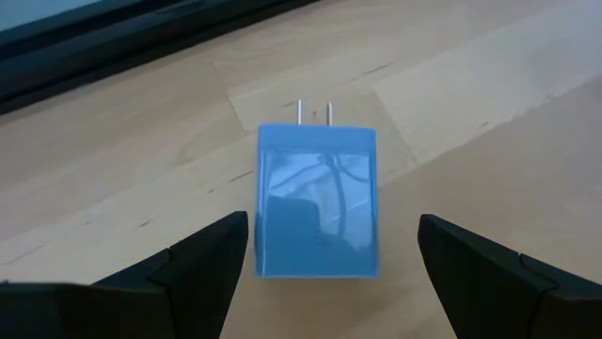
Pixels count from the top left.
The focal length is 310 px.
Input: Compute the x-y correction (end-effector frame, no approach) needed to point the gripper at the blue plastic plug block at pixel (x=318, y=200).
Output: 5 mm to the left, 10 mm up
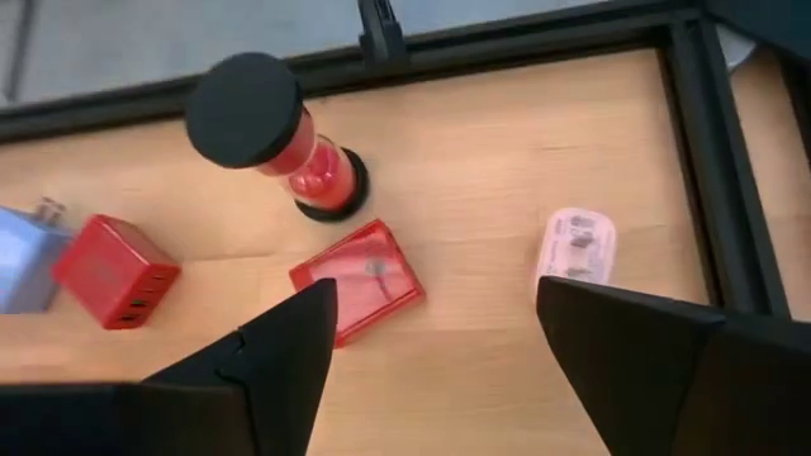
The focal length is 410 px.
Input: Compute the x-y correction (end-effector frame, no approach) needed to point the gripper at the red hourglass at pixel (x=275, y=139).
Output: 55 mm to the left, 33 mm up
